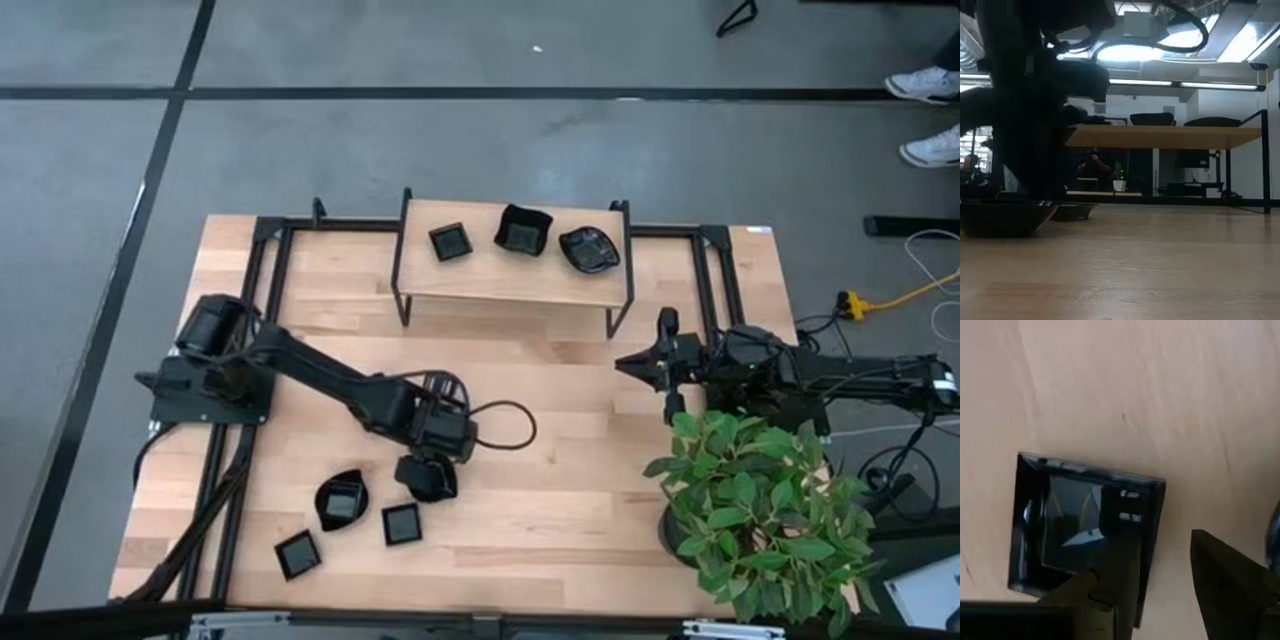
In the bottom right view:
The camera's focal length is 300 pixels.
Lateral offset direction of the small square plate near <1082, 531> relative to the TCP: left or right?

left

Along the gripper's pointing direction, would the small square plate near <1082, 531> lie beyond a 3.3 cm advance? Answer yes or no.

no

